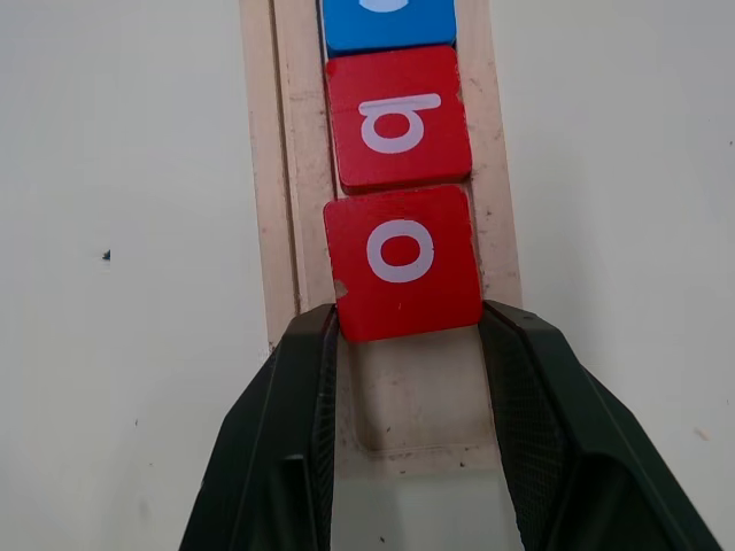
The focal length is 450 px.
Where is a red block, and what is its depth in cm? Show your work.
Pixel: (399, 126)
Edge pixels: (390, 52), (406, 183)
Apparent span = √((406 − 390)² + (183 − 52)²) = 132 px
Physical span ≈ 3.2 cm
Distance from the camera = focal length × physical span ÷ apparent span = 450 × 3.2 ÷ 132 = 10.9 cm
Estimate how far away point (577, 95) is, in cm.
11.7
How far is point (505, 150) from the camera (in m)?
0.113
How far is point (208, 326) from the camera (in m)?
0.113
